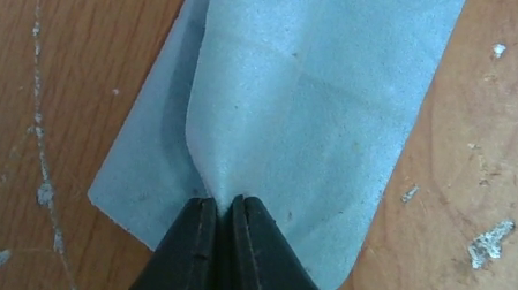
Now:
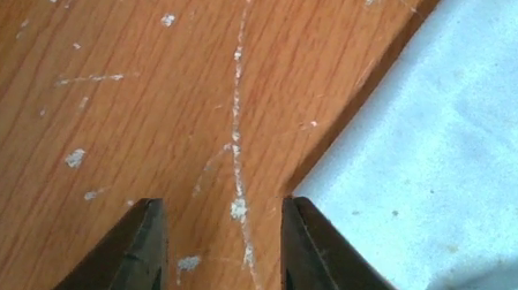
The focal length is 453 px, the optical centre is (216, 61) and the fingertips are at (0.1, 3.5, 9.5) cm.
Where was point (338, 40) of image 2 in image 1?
out of view
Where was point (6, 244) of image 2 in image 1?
out of view
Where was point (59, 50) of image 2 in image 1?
out of view
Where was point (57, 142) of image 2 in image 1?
out of view
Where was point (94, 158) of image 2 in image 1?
out of view
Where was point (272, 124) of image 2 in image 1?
[74, 99]
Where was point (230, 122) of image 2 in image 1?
[31, 103]
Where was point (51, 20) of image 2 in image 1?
out of view
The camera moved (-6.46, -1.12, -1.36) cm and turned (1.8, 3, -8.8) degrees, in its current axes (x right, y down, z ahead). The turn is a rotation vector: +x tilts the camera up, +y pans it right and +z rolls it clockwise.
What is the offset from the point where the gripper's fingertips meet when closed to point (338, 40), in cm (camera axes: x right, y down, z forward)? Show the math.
Same point in image 1: out of view, so can't triangulate
Estimated depth ~ 14.1 cm
Right of the camera = (x - centre x) * depth / focal length = (338 - 216) * 14.1 / 453 = 3.8 cm
Down from the camera = (y - centre y) * depth / focal length = (40 - 61) * 14.1 / 453 = -0.7 cm
From the fingertips = (right, down, depth) - fingertips = (3.8, -0.7, 14.1) - (0.1, 3.5, 9.5) = (3.7, -4.2, 4.6) cm
Would closing now pinch that exact spot? no
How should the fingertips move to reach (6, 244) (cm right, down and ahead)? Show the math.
Same point in image 1: out of view, so can't triangulate
Estimated depth ~ 13.5 cm
Right of the camera = (x - centre x) * depth / focal length = (6 - 216) * 13.5 / 453 = -6.3 cm
Down from the camera = (y - centre y) * depth / focal length = (244 - 61) * 13.5 / 453 = 5.5 cm
From the fingertips = (right, down, depth) - fingertips = (-6.3, 5.5, 13.5) - (0.1, 3.5, 9.5) = (-6.4, 2.0, 4.0) cm
Would closing now pinch that exact spot? no
